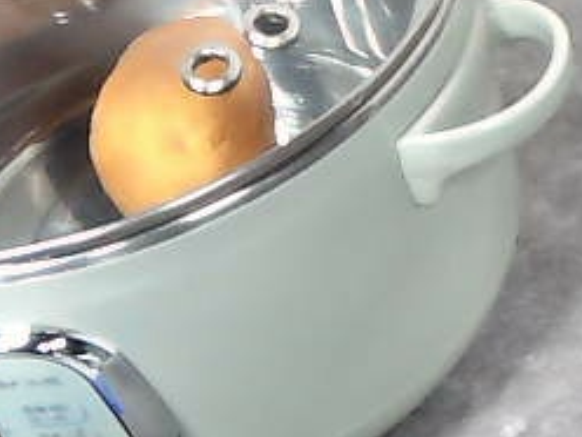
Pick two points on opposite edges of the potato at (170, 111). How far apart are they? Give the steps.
Actual span ≈ 6.6 cm
Opposite edges: (90, 152), (262, 66)
Apparent span = √((262 - 90)² + (152 - 66)²) = 192 px
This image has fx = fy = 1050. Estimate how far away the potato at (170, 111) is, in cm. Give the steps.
Distance from the camera = focal length · actual span / apparent span = 1050 · 6.6 / 192 = 36.1 cm
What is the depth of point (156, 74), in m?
0.358
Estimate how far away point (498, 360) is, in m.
0.392
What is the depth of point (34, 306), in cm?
26.9
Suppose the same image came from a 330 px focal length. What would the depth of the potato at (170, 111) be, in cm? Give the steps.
Distance from the camera = focal length · actual span / apparent span = 330 · 6.6 / 192 = 11.3 cm
